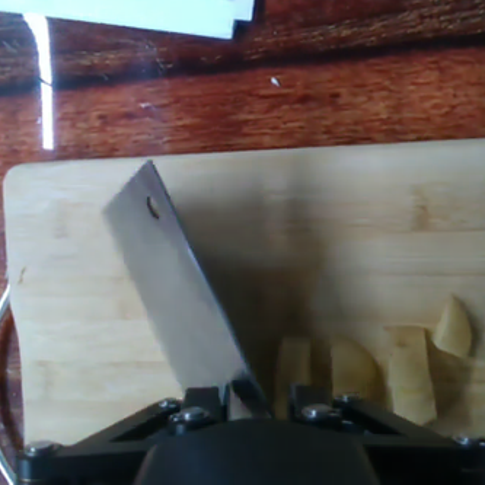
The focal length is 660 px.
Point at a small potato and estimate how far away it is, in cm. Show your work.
Position in the image: (453, 329)
Edges: (448, 351), (464, 309)
Size in the image = sqrt((464 - 448)^2 + (351 - 309)^2) = 45 px
Actual size ≈ 1.9 cm
Depth = focal length * actual size / size in the image = 660 * 1.9 / 45 = 27.9 cm
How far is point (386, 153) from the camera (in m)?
0.290
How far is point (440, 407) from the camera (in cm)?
28.9
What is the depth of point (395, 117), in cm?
30.5
